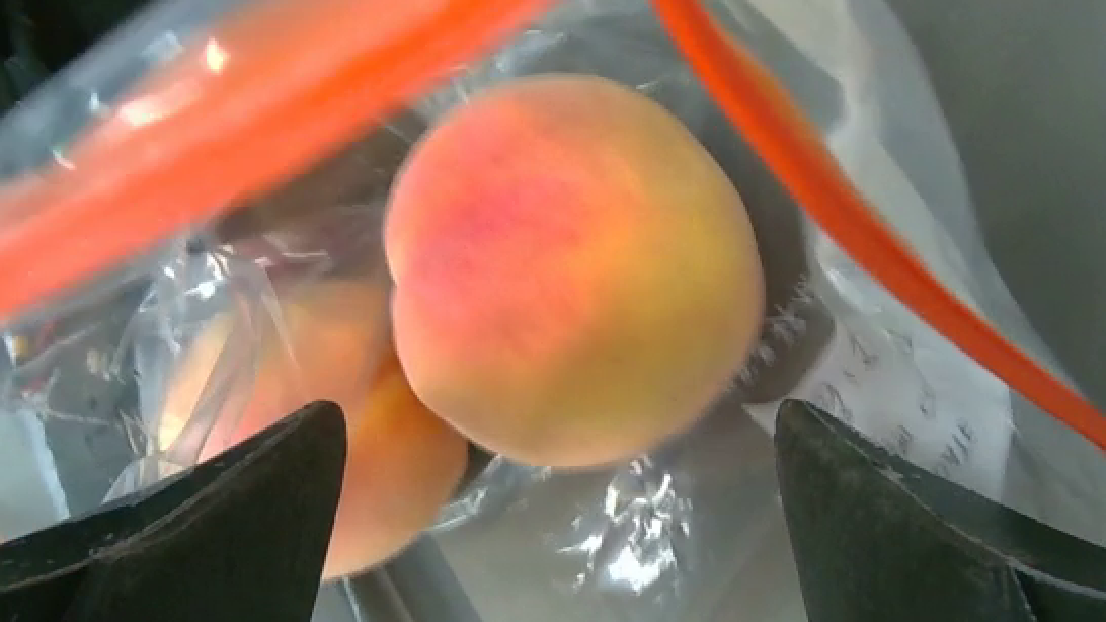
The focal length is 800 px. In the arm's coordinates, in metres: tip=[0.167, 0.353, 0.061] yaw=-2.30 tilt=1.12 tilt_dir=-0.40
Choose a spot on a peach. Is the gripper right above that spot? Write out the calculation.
Peach: at (570, 274)
Going straight down, the gripper lands at: (559, 418)
Offset right in the picture ≈ 0.007 m
Offset up in the picture ≈ 0.025 m
Picture right, in the arm's axes = (cos(yaw), sin(yaw)) = (cos(-2.30), sin(-2.30)) = (-0.666, -0.746)
Picture up, in the arm's axes = (-sin(yaw), cos(yaw)) = (0.746, -0.666)
Move = offset right × picture right + offset up × picture up = 0.007 × (-0.666, -0.746) + 0.025 × (0.746, -0.666) = (0.014, -0.022) m
New position = tip + move = (0.167, 0.353) + (0.014, -0.022) = (0.181, 0.331) m
Distance to move = √(0.014² + (-0.022)²) = 0.026 m
Lined up (within 0.02 m)? 0.026 ≥ 0.02, so no
